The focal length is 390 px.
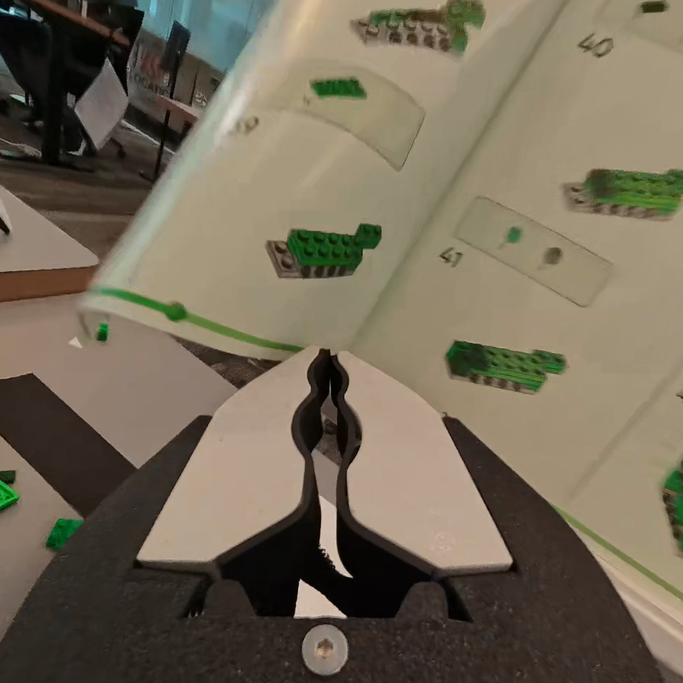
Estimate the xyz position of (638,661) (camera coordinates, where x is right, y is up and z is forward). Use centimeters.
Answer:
(4.0, -4.3, 4.9)

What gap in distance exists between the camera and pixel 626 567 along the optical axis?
134mm

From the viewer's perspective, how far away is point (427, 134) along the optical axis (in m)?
0.13

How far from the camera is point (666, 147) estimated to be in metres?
0.14

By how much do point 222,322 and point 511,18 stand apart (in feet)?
0.44

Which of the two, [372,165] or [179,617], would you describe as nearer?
[179,617]

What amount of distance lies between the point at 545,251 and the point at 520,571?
4.66 inches

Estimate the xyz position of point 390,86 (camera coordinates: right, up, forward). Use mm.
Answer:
(13, 72, 121)

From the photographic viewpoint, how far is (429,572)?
0.194 feet

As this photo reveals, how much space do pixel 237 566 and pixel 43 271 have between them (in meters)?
0.43

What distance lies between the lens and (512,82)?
15.1 centimetres

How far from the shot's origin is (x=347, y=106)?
116 millimetres

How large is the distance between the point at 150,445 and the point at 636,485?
0.30 m

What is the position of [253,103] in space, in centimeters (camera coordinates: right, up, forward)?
(-2.4, 6.2, 11.0)

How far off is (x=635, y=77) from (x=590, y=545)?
16.2cm

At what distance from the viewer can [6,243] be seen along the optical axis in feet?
1.27

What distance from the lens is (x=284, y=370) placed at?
11.2 centimetres

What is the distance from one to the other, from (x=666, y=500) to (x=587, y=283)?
0.08 m

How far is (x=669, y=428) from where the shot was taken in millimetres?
134
